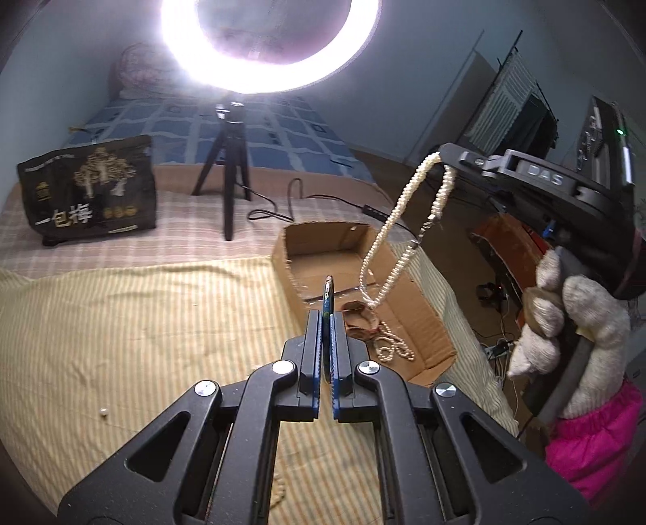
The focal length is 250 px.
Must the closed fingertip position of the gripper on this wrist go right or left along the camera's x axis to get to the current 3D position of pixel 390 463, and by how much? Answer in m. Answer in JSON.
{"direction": "right", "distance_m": 0.016}

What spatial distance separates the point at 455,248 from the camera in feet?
4.529

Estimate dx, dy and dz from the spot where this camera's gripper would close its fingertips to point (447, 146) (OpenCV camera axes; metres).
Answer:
(0.099, -0.122, 0.037)

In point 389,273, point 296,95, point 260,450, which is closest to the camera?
point 260,450

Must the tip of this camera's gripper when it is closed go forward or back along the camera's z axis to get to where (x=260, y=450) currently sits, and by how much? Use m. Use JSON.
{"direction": "back", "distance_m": 0.085}

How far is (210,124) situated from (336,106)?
118.3 cm

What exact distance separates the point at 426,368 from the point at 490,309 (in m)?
1.077

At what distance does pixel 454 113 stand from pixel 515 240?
4.237 feet

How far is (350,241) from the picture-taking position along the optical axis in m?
0.424

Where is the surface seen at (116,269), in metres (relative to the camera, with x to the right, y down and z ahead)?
(-0.273, 0.018, 0.245)

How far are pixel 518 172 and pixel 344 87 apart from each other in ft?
5.688

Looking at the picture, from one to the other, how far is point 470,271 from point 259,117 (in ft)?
4.402

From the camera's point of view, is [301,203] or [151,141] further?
[301,203]

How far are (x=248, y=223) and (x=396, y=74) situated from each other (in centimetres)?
174.7

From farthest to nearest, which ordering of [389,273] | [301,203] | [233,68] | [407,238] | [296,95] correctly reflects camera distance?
[296,95], [407,238], [301,203], [389,273], [233,68]

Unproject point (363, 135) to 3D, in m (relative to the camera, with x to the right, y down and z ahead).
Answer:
(0.313, -0.954, 1.798)

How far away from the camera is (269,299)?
1.052 feet

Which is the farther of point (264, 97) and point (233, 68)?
point (264, 97)

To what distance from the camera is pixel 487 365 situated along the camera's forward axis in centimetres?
38.4

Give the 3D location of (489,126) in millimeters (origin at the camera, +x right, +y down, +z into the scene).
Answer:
(1330, -1035, 1465)

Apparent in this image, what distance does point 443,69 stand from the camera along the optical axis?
140.3 centimetres

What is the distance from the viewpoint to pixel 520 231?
1.349m

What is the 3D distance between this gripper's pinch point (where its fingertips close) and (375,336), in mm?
227

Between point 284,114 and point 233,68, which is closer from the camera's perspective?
point 233,68

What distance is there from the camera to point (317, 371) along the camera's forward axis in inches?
3.10

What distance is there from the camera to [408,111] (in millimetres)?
1698

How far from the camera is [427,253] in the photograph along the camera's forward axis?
1229 mm
